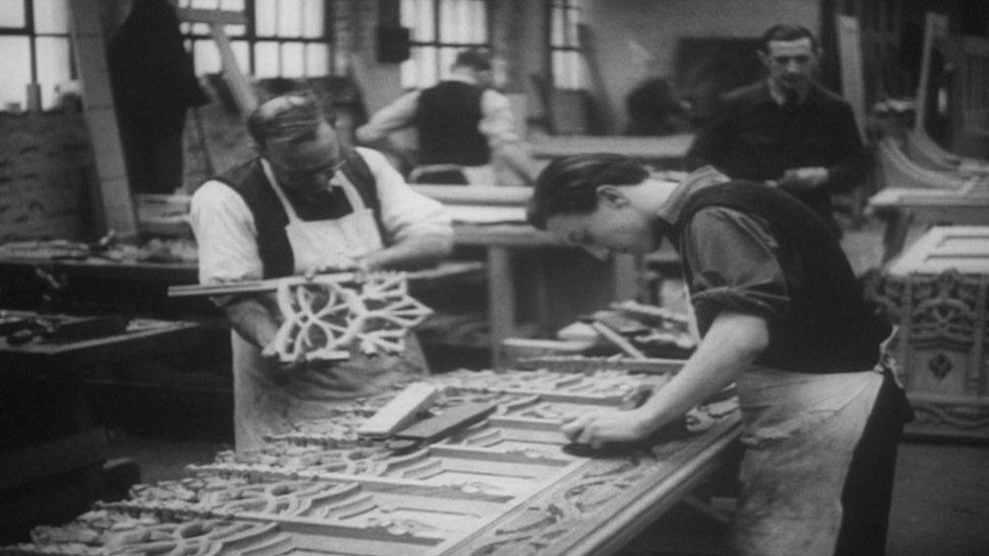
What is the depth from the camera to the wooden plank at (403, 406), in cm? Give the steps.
Edges: (369, 436), (433, 383)
Physical span across the view: about 17.7 cm
Apparent span = sqrt((433 - 369)^2 + (436 - 383)^2) = 83 px
Focal length: about 1420 px
Depth = focal length * physical span / apparent span = 1420 * 17.7 / 83 = 302.8 cm
